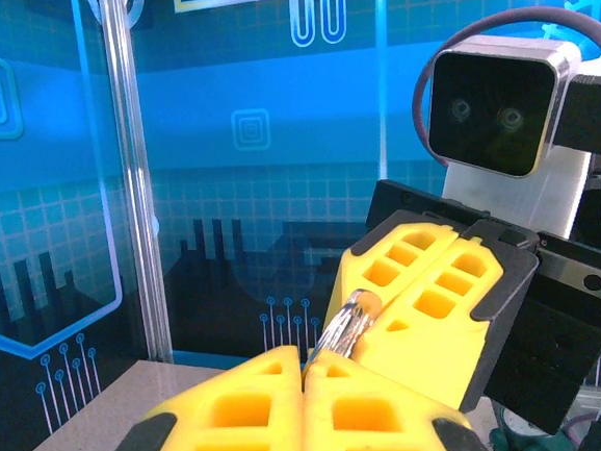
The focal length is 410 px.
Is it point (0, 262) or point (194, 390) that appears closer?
point (194, 390)

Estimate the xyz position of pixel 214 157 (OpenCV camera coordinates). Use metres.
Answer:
(-0.168, -0.132, 0.792)

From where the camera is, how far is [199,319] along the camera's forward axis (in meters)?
0.890

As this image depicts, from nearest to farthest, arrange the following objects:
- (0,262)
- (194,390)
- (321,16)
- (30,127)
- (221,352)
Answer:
1. (194,390)
2. (0,262)
3. (30,127)
4. (321,16)
5. (221,352)

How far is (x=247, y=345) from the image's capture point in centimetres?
87.2

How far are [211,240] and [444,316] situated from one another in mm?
753

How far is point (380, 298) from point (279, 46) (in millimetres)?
684

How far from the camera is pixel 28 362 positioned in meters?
0.619

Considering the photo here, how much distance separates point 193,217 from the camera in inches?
32.90

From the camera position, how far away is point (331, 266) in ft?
2.568

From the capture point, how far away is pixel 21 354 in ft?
1.994

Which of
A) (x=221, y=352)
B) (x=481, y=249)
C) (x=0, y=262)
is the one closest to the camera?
(x=481, y=249)

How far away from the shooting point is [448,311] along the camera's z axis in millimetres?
118

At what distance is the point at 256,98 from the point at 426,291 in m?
0.682

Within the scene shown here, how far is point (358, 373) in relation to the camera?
0.078 metres

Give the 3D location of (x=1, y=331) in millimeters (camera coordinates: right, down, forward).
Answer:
(-434, 154, 578)

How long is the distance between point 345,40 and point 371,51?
0.049 meters

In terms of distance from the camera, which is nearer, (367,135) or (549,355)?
(549,355)

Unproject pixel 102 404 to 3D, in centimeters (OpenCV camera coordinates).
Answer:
(-35.9, 32.4, 72.5)

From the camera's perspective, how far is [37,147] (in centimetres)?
63.2

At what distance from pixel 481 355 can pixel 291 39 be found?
0.695 m

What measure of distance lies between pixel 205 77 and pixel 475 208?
2.269 feet

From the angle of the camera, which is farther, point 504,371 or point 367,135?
point 367,135
